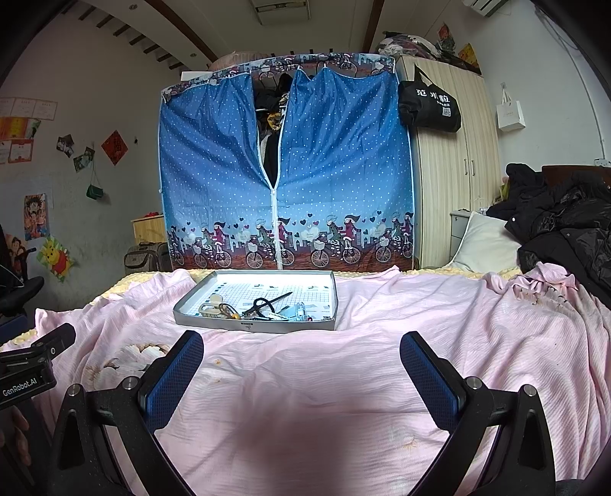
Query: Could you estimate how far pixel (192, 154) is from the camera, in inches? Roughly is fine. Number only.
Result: 47
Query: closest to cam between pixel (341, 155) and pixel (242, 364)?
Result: pixel (242, 364)
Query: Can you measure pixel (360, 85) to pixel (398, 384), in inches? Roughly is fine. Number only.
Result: 55
